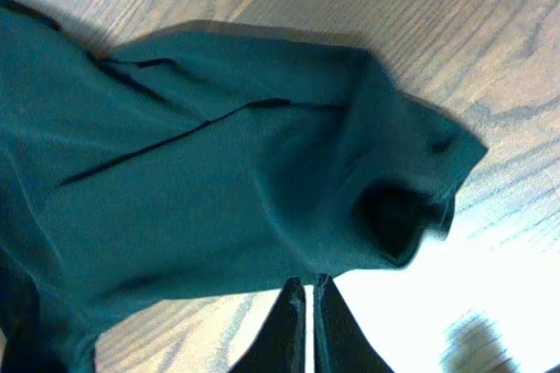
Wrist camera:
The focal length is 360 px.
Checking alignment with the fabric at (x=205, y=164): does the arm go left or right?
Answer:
Left
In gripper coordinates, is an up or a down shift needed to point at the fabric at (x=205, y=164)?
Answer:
Down
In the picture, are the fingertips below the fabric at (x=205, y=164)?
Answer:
Yes
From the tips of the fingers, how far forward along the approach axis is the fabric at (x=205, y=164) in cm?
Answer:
21.2 centimetres
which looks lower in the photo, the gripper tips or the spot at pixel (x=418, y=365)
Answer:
The spot at pixel (x=418, y=365)
